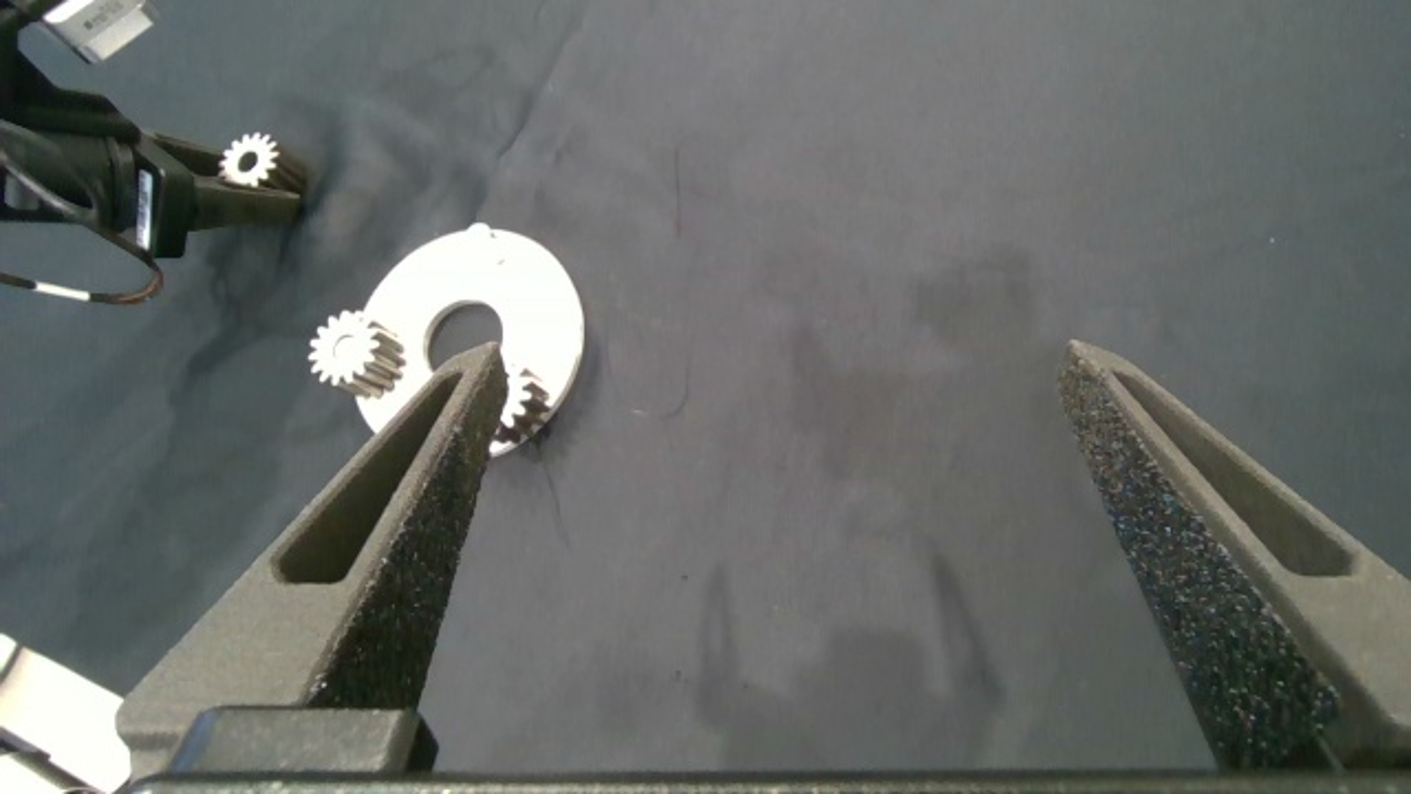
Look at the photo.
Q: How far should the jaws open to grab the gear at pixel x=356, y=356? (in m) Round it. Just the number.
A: 0.05
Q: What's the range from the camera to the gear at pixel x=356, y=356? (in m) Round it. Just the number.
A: 0.38
